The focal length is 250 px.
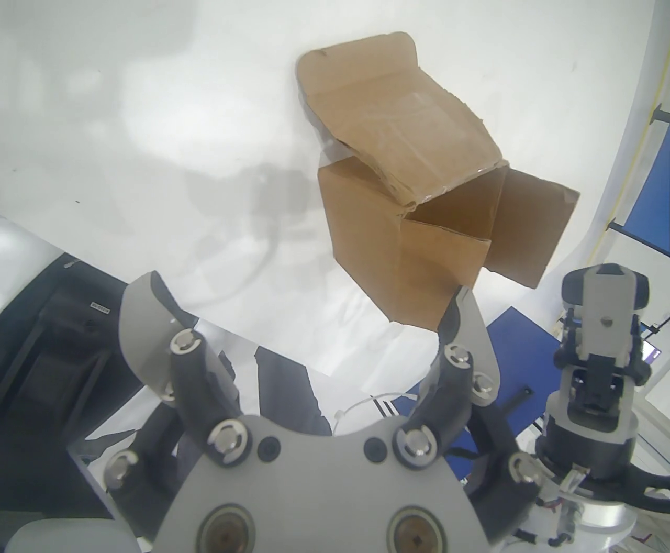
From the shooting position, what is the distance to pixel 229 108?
126mm

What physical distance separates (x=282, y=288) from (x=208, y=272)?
64mm

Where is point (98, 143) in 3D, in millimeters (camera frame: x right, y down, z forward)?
(-107, -63, 111)

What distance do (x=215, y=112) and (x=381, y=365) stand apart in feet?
1.335

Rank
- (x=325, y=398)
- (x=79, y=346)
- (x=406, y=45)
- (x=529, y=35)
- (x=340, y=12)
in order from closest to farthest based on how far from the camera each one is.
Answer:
(x=340, y=12)
(x=406, y=45)
(x=529, y=35)
(x=79, y=346)
(x=325, y=398)

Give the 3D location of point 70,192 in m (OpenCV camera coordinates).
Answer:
(-0.127, -0.042, 0.116)

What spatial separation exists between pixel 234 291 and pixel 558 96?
368mm

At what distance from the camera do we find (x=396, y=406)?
1.981 ft

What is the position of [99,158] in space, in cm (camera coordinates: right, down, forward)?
(-11.0, -5.7, 11.4)

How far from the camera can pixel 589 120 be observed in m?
0.284

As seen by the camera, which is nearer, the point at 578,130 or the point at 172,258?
the point at 172,258

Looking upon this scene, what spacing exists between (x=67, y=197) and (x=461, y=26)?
0.254 metres

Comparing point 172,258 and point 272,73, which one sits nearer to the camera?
point 272,73

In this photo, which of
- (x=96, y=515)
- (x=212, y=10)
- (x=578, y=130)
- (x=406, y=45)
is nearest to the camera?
(x=212, y=10)

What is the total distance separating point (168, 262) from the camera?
0.160m

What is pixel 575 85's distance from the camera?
23.3 centimetres

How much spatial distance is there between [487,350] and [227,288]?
17.1 cm

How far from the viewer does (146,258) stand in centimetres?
15.2

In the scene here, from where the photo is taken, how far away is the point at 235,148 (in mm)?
139

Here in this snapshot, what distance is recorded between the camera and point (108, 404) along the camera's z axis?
0.557 metres

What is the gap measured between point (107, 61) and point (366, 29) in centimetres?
12.8

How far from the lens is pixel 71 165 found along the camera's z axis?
110 millimetres

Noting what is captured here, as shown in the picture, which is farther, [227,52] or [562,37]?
[562,37]
